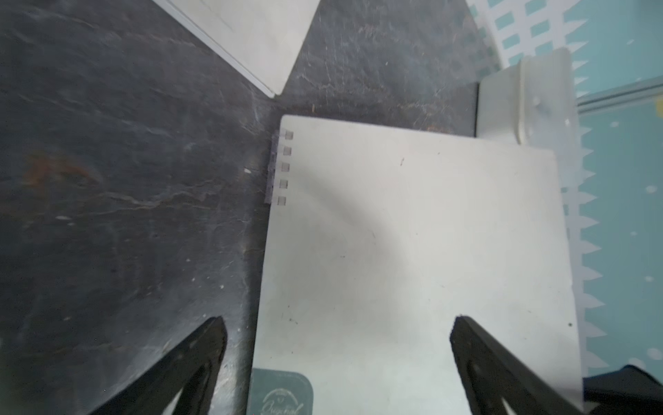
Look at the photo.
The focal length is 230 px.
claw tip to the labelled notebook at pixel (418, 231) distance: 7.8 cm
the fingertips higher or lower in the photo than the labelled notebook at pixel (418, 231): lower
